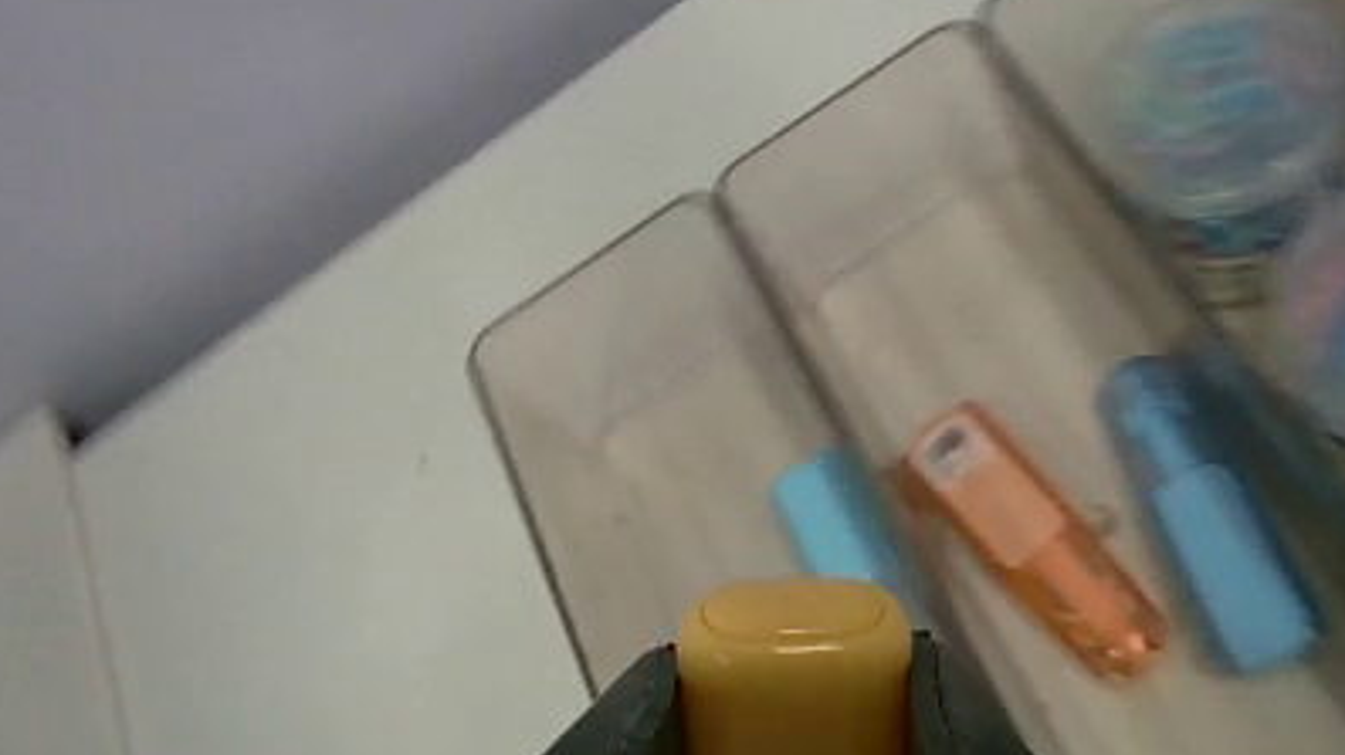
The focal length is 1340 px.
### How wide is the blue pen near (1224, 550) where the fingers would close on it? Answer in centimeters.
Roughly 2.3 centimetres.

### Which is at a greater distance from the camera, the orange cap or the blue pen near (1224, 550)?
The blue pen.

